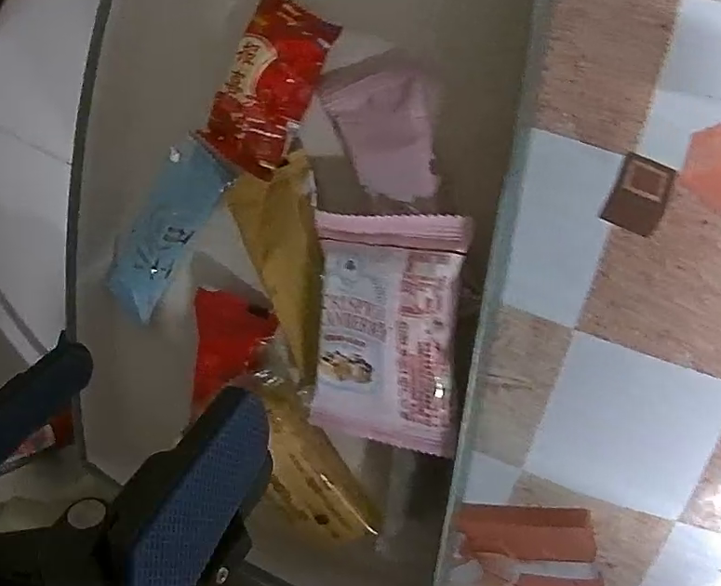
The offset in depth of the surface at (389, 132) relative to the surface at (496, 259) is 2.8 centimetres.
The camera sees the surface at (168, 201) at a depth of 25.0 centimetres.
The distance from the camera to the surface at (93, 99) is 24.8 centimetres.
Measured point to point, the surface at (93, 99) and the surface at (543, 253) are 21.9 centimetres apart.
From the lens, the surface at (327, 112) is about 21.7 centimetres away.
